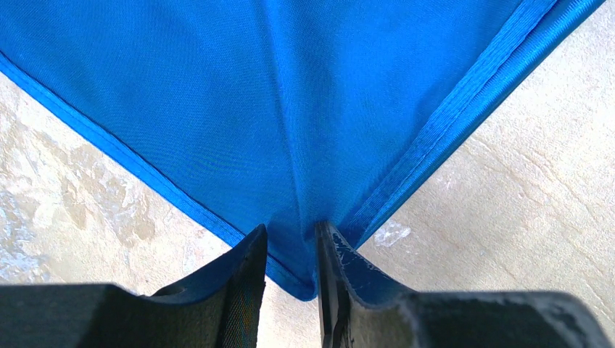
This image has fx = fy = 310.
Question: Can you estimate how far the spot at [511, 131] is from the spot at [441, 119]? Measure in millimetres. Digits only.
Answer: 32

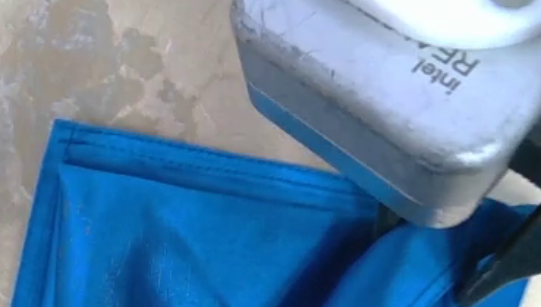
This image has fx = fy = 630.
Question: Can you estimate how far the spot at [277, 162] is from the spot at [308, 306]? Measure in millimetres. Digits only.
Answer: 55

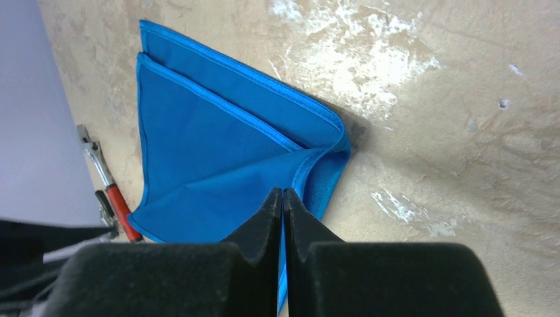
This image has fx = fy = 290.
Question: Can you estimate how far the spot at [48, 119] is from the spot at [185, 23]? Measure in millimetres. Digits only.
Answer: 487

